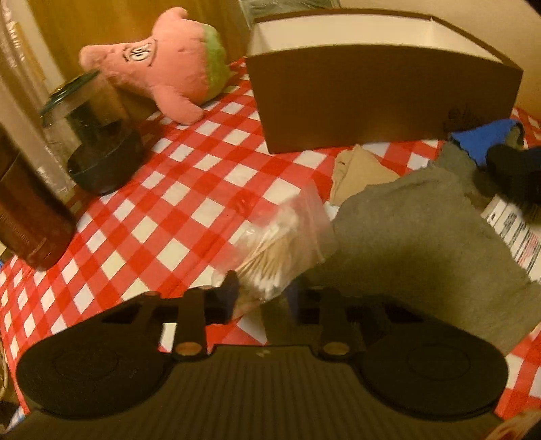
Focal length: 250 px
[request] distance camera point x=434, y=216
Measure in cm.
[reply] 12.2 centimetres.
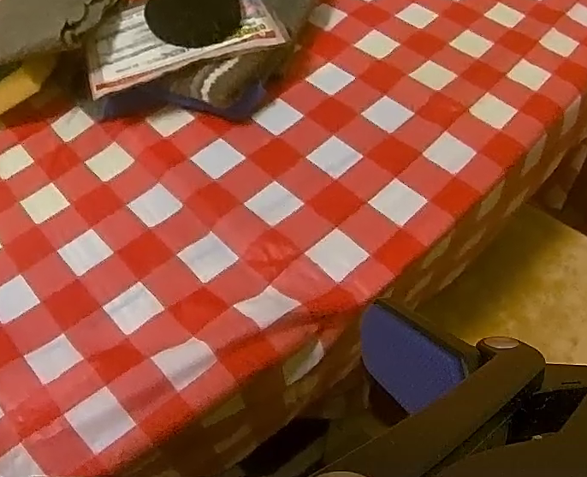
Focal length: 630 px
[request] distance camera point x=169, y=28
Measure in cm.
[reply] 44.1 centimetres.
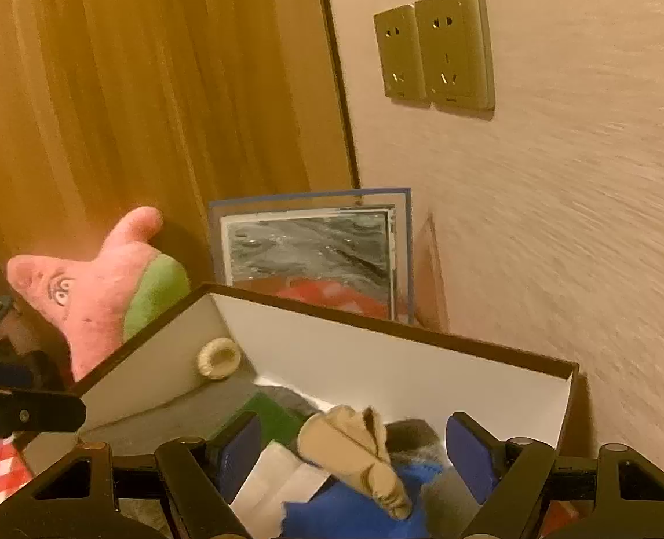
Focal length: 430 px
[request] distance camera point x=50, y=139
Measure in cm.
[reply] 42.1 centimetres.
